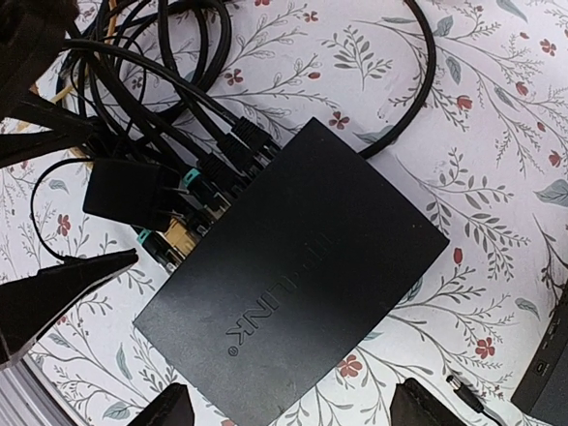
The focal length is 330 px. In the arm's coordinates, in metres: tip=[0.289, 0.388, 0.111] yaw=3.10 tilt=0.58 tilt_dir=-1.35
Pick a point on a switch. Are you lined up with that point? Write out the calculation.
Switch: at (297, 260)
Spot straight below the gripper: (315, 346)
Gap right in the picture ≈ -0.008 m
Gap up in the picture ≈ 0.046 m
Picture right, in the arm's axes = (cos(yaw), sin(yaw)) = (cos(3.10), sin(3.10)) = (-0.999, 0.042)
Picture up, in the arm's axes = (-sin(yaw), cos(yaw)) = (-0.042, -0.999)
Move = gap right × picture right + gap up × picture up = -0.008 × (-0.999, 0.042) + 0.046 × (-0.042, -0.999) = (0.006, -0.046) m
Goal = tip + move = (0.289, 0.388) + (0.006, -0.046) = (0.295, 0.342) m
Distance to move = √(0.006² + (-0.046)²) = 0.046 m
Lined up (within 0.02 m)? 0.046 ≥ 0.02, so no
